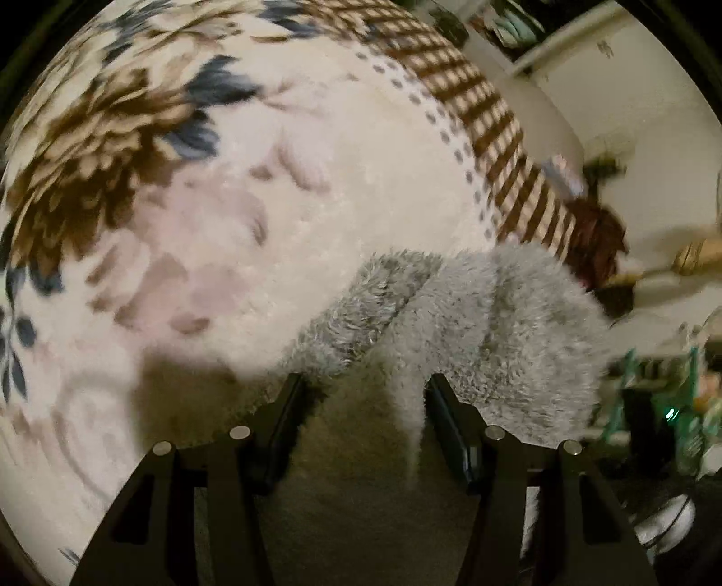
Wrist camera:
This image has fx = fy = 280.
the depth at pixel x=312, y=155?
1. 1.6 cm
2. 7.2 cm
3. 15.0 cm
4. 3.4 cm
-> 3
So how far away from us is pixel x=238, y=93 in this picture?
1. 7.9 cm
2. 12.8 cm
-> 2
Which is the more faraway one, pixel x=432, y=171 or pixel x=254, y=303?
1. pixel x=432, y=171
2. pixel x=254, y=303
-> 1
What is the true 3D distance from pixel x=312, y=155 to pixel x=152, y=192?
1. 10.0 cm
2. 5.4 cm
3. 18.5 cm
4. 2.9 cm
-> 1
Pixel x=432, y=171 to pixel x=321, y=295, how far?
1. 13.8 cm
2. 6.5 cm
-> 1
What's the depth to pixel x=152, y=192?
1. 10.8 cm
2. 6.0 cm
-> 1
